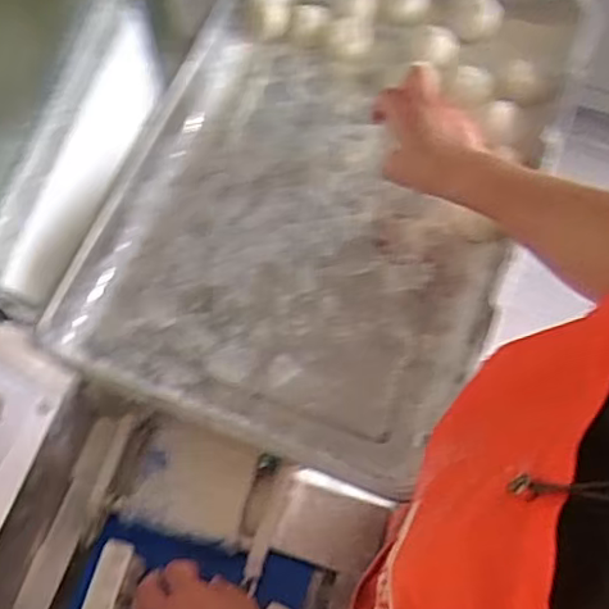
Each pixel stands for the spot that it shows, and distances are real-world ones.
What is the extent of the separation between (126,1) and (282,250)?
0.918 metres

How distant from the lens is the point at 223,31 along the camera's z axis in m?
0.804

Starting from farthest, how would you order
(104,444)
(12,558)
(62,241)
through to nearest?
(62,241) > (104,444) > (12,558)

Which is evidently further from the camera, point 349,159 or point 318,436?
point 349,159

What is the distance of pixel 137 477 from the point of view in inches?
25.67

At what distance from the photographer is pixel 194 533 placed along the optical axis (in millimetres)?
635

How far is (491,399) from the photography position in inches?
14.92

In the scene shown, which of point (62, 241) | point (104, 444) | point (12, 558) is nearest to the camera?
point (12, 558)

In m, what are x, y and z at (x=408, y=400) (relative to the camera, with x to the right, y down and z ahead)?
(0.094, 0.088, 0.672)

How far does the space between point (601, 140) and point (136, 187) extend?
1165 mm

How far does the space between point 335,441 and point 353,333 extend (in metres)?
0.108

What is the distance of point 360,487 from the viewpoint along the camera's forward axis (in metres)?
0.631

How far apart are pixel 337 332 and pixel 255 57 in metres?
0.330

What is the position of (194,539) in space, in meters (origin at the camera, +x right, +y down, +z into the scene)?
(-0.097, 0.207, 0.634)

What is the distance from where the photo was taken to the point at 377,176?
2.509ft

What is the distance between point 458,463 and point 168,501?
0.351 metres

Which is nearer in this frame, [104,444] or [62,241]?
[104,444]

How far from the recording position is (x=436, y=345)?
27.51 inches

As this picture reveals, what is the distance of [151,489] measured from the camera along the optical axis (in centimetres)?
64.5

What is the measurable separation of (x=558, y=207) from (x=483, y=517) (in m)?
0.339

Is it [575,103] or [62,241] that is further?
[62,241]

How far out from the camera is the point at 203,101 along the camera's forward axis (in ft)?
2.596

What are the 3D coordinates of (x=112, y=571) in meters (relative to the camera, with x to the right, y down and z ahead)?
(-0.158, 0.219, 0.583)
